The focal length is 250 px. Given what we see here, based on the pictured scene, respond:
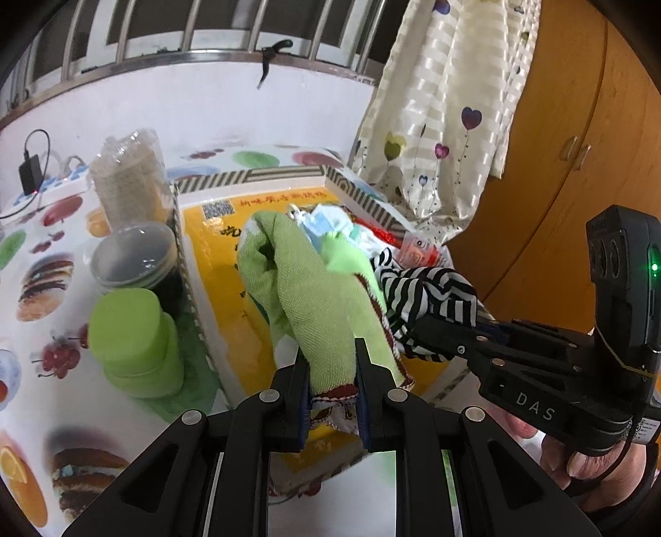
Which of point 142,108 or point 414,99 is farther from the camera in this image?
point 414,99

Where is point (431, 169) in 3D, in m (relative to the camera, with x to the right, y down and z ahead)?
(0.295, -0.321, 0.646)

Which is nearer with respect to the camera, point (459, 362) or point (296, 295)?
point (296, 295)

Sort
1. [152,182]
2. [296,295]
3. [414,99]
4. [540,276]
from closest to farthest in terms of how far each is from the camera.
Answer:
[296,295] < [152,182] < [414,99] < [540,276]

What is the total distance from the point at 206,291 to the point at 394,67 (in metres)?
0.665

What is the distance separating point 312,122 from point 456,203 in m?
0.444

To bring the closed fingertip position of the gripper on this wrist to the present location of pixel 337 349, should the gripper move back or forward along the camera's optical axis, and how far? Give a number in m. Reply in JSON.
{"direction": "back", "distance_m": 0.033}

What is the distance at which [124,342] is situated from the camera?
0.094m

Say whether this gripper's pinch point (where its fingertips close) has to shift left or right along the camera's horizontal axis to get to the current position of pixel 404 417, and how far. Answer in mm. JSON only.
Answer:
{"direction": "right", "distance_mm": 22}

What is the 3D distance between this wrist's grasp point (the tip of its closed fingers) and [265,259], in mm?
58

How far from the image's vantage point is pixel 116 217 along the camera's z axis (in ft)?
0.479

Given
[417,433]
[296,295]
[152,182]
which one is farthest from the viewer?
[152,182]

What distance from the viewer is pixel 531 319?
707mm

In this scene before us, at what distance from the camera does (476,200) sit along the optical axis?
1.942 ft

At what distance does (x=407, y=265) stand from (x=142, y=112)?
548mm

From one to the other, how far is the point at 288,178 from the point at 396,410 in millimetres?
333

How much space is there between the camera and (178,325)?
6.72 inches

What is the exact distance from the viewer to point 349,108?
0.539 m

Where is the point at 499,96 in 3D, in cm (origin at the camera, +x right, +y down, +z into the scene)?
(41.5, -45.2, 39.1)

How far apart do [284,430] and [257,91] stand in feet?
1.904

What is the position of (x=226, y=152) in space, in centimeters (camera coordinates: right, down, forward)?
(-20.0, -24.9, 42.0)

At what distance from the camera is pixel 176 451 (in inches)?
1.99

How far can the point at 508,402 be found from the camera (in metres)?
0.075

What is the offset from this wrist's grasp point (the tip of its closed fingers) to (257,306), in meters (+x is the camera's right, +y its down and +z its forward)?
(-0.057, -0.014, 0.066)

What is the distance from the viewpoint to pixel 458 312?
0.461 ft

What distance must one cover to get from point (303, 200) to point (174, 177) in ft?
0.722

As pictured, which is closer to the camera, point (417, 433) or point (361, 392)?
point (417, 433)
